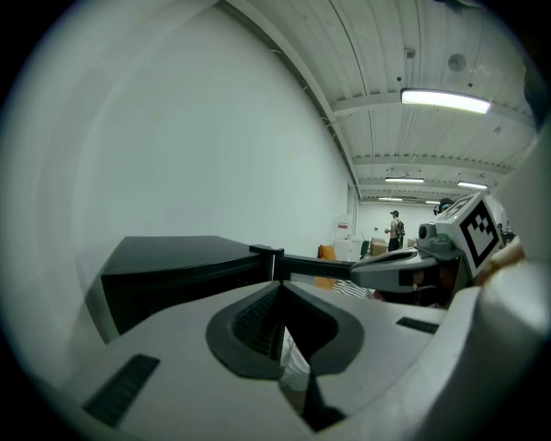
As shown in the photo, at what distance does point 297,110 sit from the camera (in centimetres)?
109.5

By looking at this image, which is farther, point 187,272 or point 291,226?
point 291,226

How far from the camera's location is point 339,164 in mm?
2455

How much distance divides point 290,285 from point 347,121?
8.826 feet

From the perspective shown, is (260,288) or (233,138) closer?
(260,288)

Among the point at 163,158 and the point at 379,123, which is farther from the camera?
the point at 379,123

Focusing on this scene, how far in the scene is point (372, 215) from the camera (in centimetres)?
432.2

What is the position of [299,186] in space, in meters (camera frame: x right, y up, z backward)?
(0.196, 0.299, -1.182)

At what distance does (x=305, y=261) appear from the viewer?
0.320m

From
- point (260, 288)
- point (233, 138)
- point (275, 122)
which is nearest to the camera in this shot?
point (260, 288)

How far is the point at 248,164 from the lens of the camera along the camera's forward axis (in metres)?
0.706

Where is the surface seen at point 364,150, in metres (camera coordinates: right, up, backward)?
(2.052, 1.624, -2.554)

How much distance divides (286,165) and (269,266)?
867 mm

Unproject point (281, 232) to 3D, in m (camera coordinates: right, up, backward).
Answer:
(0.030, -0.113, -1.016)

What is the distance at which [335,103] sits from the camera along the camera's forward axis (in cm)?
142.3

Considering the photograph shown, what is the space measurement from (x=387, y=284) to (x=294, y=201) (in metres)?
1.058

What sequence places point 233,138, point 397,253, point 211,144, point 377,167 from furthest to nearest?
1. point 377,167
2. point 233,138
3. point 211,144
4. point 397,253

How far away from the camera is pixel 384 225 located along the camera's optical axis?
160.51 inches

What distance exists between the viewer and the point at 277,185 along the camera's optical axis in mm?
935

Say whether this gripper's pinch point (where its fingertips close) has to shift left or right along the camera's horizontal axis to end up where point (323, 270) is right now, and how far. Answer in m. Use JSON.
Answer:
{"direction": "right", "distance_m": 0.105}

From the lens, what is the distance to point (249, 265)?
0.309m

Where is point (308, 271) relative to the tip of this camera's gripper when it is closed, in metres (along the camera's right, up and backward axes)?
(0.071, -0.084, -0.207)

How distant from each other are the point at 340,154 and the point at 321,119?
1.141 metres

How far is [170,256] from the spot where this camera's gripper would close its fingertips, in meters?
0.260

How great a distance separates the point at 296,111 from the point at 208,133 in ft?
3.378

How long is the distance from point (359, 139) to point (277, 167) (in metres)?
2.460

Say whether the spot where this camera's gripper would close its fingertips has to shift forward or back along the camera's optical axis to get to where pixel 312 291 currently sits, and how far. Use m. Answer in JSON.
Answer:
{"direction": "back", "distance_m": 0.026}
